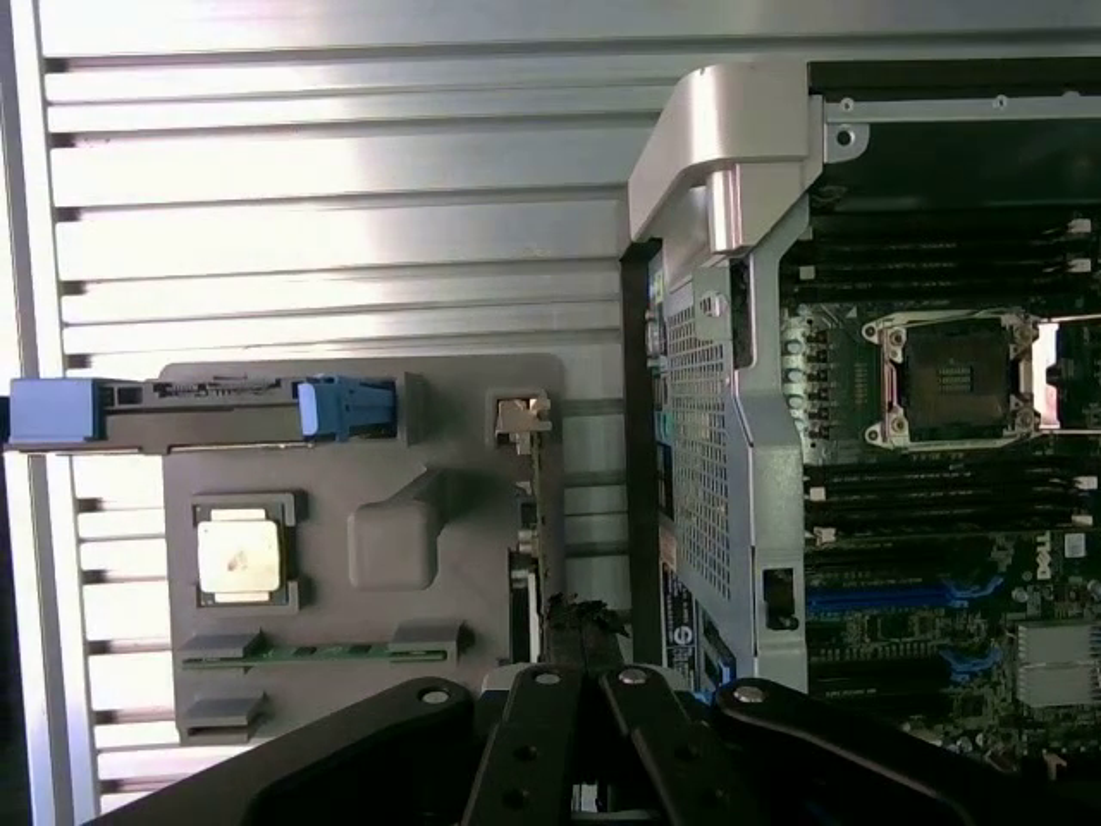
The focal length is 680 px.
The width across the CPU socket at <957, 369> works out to 3.2 in.
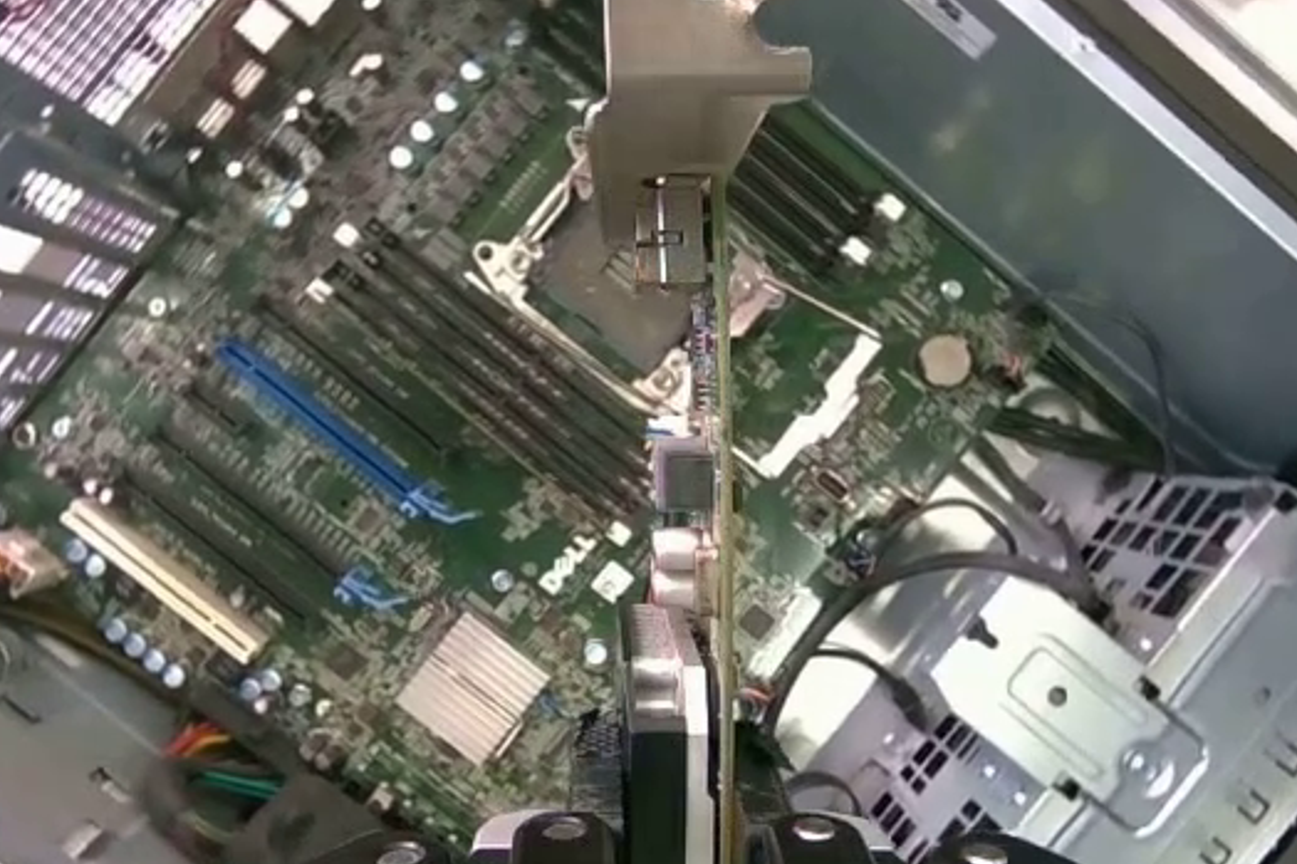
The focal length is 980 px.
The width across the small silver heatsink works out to 1.7 in.
